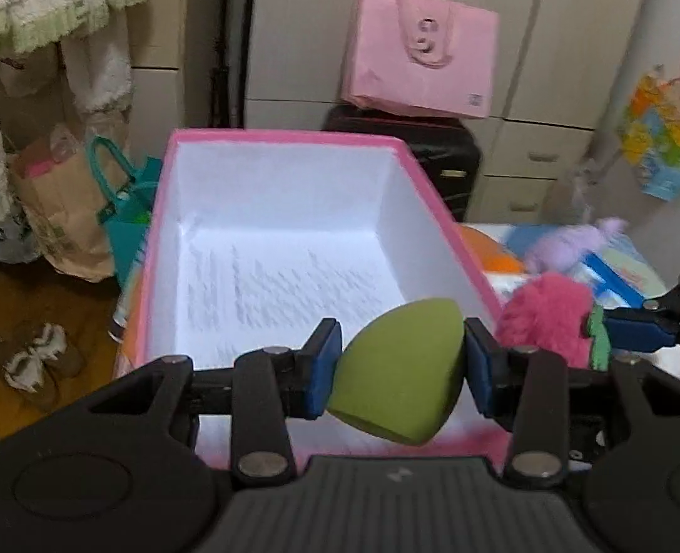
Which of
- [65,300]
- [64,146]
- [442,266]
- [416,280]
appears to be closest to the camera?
[442,266]

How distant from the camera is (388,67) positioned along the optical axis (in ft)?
2.973

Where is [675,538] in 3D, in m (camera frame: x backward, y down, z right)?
(-0.040, 0.035, 0.039)

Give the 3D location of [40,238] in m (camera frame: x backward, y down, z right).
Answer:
(-0.935, -0.065, -0.710)

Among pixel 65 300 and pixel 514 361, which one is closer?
pixel 514 361

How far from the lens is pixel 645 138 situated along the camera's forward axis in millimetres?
900

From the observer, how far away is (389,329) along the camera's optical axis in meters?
0.142

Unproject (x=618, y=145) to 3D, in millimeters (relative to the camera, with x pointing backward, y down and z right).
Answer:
(-1155, -369, 811)

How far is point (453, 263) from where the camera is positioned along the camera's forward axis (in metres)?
0.319

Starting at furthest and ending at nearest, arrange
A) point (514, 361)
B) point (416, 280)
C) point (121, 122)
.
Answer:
1. point (121, 122)
2. point (416, 280)
3. point (514, 361)

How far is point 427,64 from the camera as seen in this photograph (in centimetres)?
91.2

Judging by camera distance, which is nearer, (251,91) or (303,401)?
(303,401)

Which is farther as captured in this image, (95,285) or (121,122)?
(95,285)

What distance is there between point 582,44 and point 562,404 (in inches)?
51.13

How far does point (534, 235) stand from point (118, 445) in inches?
21.09

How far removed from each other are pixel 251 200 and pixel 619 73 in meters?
1.244

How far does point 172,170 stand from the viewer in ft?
1.167

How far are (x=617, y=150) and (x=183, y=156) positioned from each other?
1259mm

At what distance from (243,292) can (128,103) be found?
3.169 ft

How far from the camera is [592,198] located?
1.270 metres

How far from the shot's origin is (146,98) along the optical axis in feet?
3.662

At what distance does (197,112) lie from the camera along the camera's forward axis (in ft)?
4.039

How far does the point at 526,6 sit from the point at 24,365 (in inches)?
60.20
